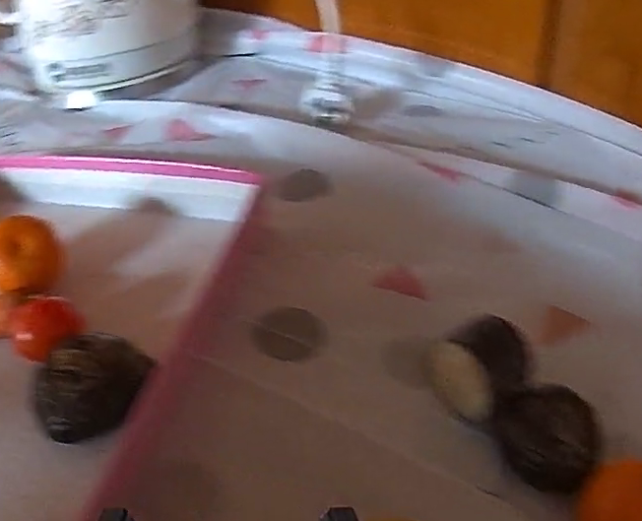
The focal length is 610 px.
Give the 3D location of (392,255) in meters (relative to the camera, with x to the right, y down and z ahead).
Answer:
(0.036, -0.003, 0.307)

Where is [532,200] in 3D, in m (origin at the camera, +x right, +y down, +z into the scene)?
(0.123, -0.038, 0.337)

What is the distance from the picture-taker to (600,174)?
1.248 feet

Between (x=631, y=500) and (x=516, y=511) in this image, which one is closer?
(x=631, y=500)

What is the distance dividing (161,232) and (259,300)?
7.4 centimetres

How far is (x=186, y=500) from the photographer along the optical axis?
194 millimetres

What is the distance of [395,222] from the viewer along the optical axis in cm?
32.8

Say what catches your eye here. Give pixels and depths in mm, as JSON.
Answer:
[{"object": "dark fruit", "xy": [550, 439], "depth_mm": 204}, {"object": "box", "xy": [201, 316], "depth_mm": 232}]

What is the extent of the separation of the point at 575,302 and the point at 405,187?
0.114m

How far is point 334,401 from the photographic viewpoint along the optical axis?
0.234 metres

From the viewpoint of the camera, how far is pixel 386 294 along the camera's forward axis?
284mm

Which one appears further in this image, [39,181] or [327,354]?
[39,181]

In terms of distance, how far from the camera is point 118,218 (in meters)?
0.322

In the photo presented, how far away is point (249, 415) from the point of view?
0.739ft

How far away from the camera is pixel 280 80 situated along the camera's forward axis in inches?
18.86

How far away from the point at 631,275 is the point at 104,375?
10.81 inches

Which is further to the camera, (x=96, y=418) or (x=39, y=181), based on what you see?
(x=39, y=181)

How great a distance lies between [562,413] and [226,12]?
0.470 meters
